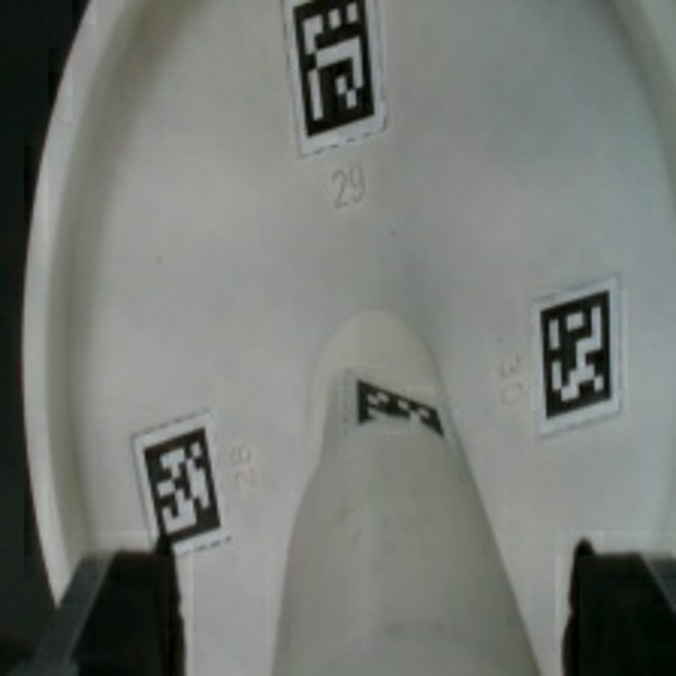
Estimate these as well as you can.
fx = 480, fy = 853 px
Input: Please tell me the depth of the spot at <140, 101> as seen from the camera. No need to be exact. Reply in plain English.
Output: Around 6in.
Input: Distance from camera to the spot at <13, 143>: does it exceed 3in? Answer yes or no.
Output: Yes.
Input: What's the camera's distance to the spot at <538, 583>? No need to be exact. Reply in plain English.
Output: Estimated at 6in.
